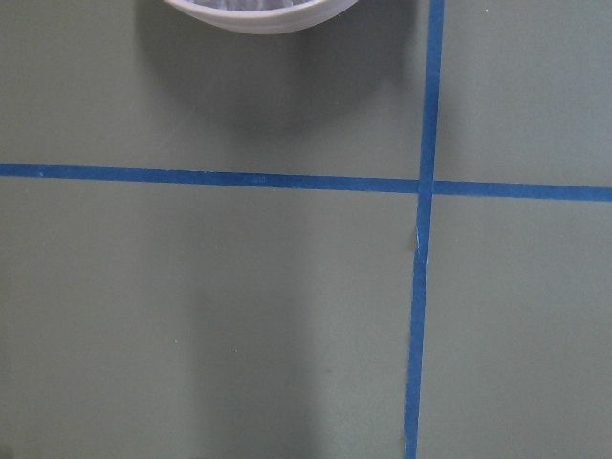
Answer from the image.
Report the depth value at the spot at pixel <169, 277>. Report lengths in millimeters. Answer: 334mm
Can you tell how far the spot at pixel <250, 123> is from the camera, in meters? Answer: 0.325m
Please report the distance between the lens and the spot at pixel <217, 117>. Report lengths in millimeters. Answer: 327mm
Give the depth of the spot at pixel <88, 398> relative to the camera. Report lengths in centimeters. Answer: 34.1cm
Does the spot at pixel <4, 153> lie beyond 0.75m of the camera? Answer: No
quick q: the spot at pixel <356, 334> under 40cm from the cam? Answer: Yes
